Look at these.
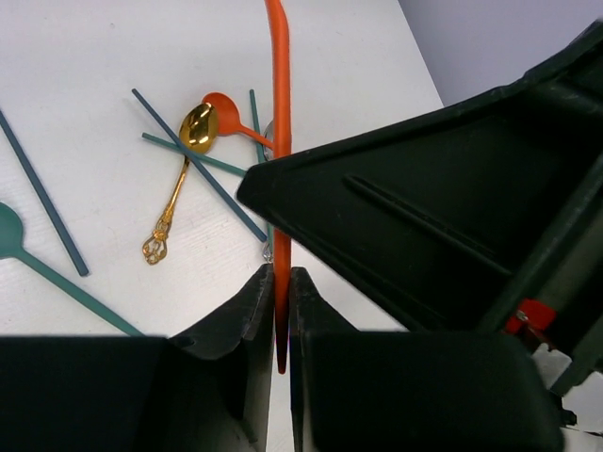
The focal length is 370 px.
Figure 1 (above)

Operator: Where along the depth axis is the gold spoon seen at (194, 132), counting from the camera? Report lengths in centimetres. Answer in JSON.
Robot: {"answer_cm": 34.8}
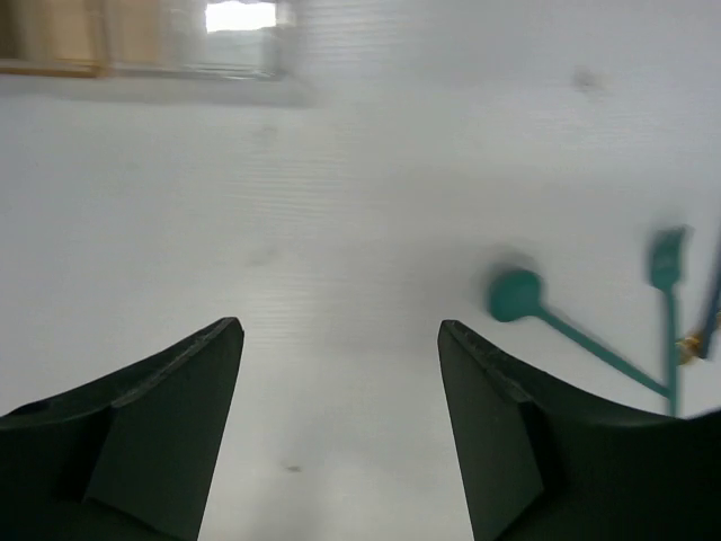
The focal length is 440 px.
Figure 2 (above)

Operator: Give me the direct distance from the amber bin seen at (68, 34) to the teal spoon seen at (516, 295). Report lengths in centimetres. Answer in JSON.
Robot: {"answer_cm": 32.1}
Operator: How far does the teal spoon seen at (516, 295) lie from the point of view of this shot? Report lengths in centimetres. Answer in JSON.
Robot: {"answer_cm": 29.6}
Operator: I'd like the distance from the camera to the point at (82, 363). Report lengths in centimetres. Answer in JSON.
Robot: {"answer_cm": 34.2}
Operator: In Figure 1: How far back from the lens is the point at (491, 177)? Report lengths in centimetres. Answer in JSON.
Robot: {"answer_cm": 8.8}
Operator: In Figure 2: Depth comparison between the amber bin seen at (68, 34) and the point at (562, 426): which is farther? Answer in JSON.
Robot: {"answer": "amber bin seen at (68, 34)"}
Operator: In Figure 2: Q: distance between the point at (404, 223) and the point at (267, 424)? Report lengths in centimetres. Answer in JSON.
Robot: {"answer_cm": 19.6}
